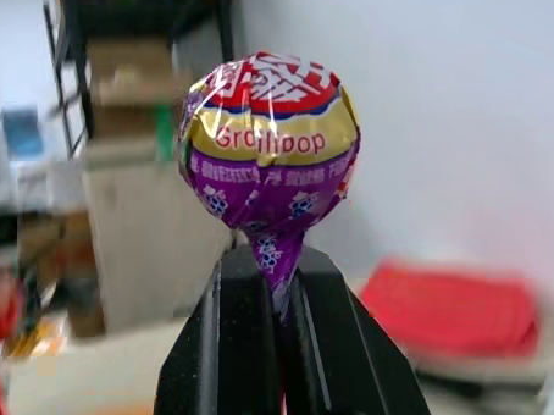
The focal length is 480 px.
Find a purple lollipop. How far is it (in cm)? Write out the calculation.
Location: (270, 140)
Edge pixels: (215, 215), (355, 117)
Span in pixels = √((355 − 215)² + (215 − 117)²) = 171 px
Real span ≈ 2.9 cm
Distance from the camera = focal length × real span / span in pixels = 480 × 2.9 / 171 = 8.1 cm
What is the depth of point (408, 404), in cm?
6.1
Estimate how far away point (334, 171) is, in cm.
7.7
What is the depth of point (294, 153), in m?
0.07
